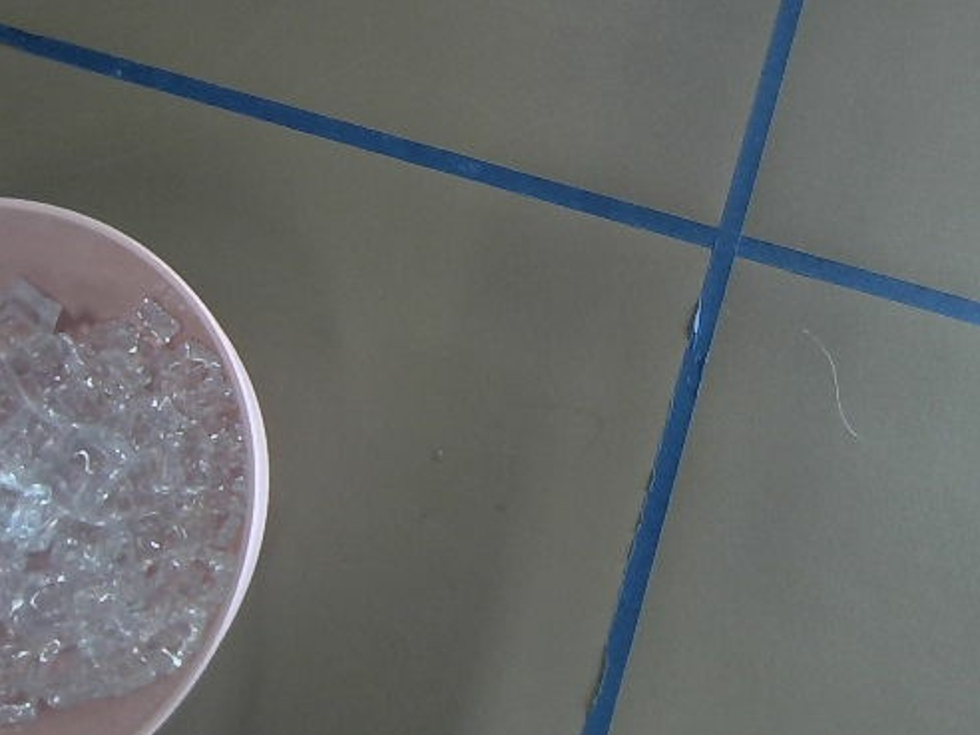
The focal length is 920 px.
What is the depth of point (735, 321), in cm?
40.5
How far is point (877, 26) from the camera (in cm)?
43.3
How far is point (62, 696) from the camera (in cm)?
33.6
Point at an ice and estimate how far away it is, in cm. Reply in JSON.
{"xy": [88, 449], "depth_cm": 34.2}
